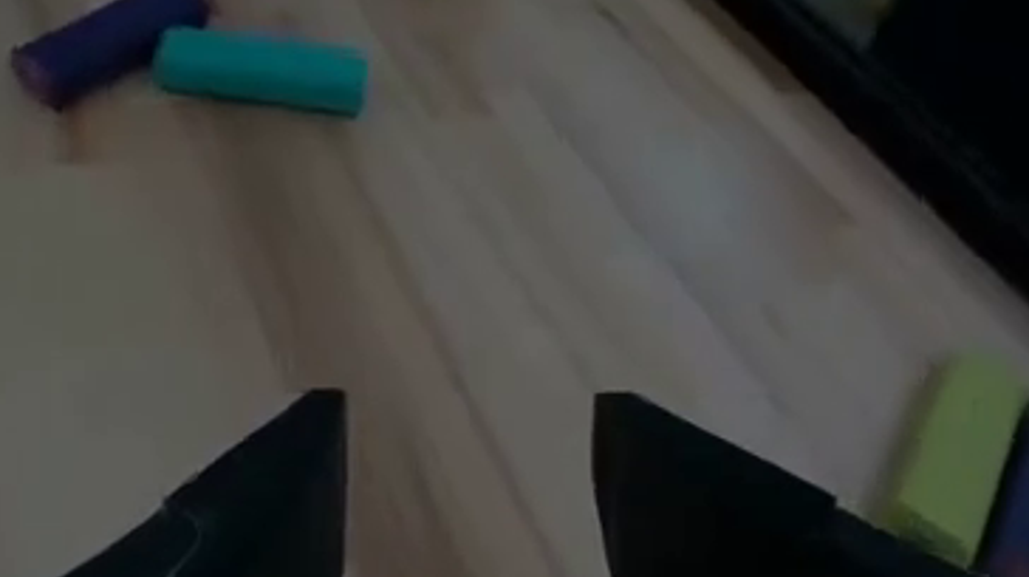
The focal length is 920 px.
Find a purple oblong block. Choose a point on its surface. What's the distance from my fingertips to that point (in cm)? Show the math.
Where the fingertips would meet: at (473, 432), depth ≈ 10.9 cm
Purple oblong block: at (106, 43), depth ≈ 32.9 cm
Ahead = object depth − fingertip depth = 32.9 − 10.9 = 22.0 cm
Right of the fingertips ≈ -11.1 cm
Down from the fingertips ≈ -10.2 cm
Distance = √(ahead² + right² + down²) = √(22.0² + (-11.1)² + (-10.2)²) = 26.7 cm
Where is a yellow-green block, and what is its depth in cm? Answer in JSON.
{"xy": [959, 442], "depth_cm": 26.7}
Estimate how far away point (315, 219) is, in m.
0.306
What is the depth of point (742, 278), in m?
0.320
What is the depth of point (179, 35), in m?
0.334
